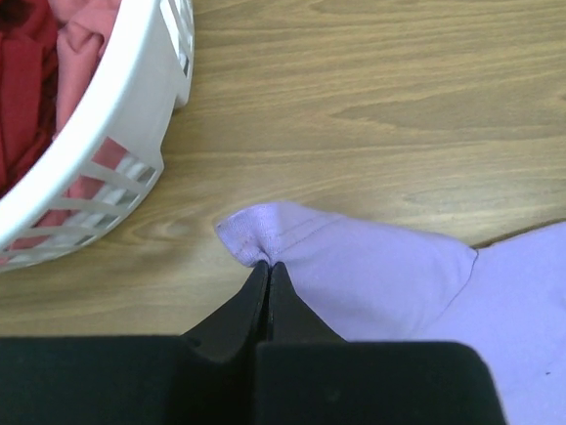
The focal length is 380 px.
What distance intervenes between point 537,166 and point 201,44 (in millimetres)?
289

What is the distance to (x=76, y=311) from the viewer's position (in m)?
0.294

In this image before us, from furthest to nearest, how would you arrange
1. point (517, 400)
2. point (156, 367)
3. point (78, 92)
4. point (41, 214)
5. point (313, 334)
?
1. point (517, 400)
2. point (78, 92)
3. point (41, 214)
4. point (313, 334)
5. point (156, 367)

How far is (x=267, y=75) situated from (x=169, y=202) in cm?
12.9

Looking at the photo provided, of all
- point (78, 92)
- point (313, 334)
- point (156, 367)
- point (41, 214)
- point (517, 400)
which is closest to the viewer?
point (156, 367)

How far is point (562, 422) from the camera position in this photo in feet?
0.923

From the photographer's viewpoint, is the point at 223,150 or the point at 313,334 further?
the point at 223,150

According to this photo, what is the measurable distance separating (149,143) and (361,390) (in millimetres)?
231

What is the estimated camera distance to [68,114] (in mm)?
203

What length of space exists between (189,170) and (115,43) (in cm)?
16.2

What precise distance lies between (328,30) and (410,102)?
0.291ft

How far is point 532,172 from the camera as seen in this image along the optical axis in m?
0.303

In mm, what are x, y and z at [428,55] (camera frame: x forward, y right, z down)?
(314, 120, -129)

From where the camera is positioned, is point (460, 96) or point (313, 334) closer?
point (313, 334)

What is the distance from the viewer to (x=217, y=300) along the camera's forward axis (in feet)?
0.966

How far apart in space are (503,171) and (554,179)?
1.64 inches

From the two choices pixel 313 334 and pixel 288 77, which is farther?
pixel 288 77

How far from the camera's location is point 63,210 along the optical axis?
0.202 meters

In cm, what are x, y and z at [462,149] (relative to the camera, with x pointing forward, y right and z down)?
(30.6, 14.5, -5.0)

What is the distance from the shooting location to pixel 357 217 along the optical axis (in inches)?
11.82

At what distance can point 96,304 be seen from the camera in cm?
29.5

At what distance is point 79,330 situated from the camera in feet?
0.960

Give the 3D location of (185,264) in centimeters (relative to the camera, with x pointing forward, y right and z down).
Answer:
(29.8, -7.6, 4.0)
